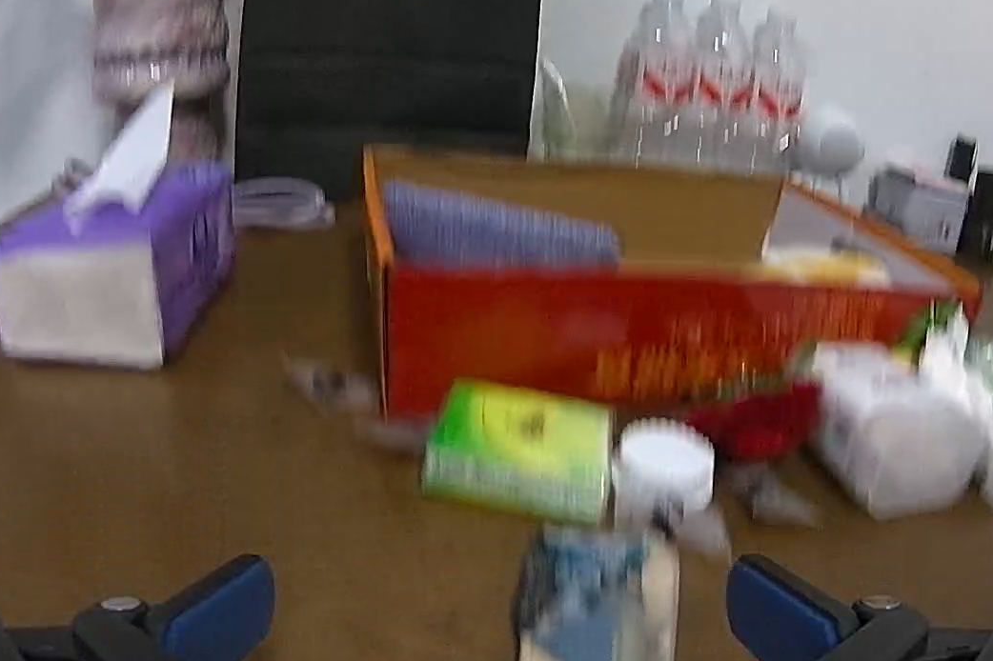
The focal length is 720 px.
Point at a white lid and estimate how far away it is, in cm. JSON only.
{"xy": [666, 459], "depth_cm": 26.4}
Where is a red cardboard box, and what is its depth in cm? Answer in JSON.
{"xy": [693, 317], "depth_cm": 29.3}
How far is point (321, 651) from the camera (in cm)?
19.1
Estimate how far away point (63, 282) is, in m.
0.291
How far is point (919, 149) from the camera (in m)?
0.743
